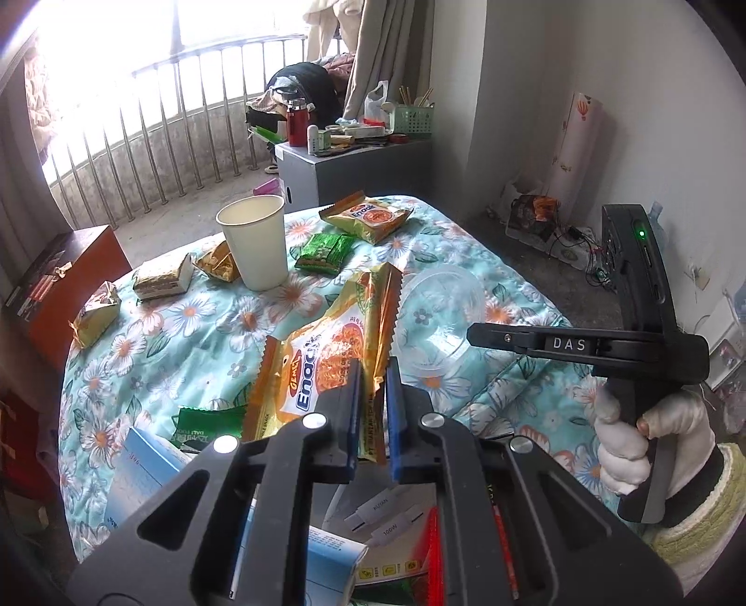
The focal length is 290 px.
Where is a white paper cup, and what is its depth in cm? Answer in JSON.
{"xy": [257, 243], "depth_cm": 24.9}
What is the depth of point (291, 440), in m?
0.07
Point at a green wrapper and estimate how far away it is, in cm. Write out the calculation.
Location: (327, 252)
Edges: (302, 247), (347, 257)
Span in the image = √((347 − 302)² + (257 − 247)²) = 46 px
Physical span ≈ 5.3 cm
Distance from the camera = focal length × physical span / span in the image = 290 × 5.3 / 46 = 33.4 cm
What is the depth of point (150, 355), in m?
0.21
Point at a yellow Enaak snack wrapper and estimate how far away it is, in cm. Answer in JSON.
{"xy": [327, 354], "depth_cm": 14.2}
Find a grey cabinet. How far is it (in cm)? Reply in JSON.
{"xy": [355, 173], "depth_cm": 93.2}
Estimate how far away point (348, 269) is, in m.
0.31
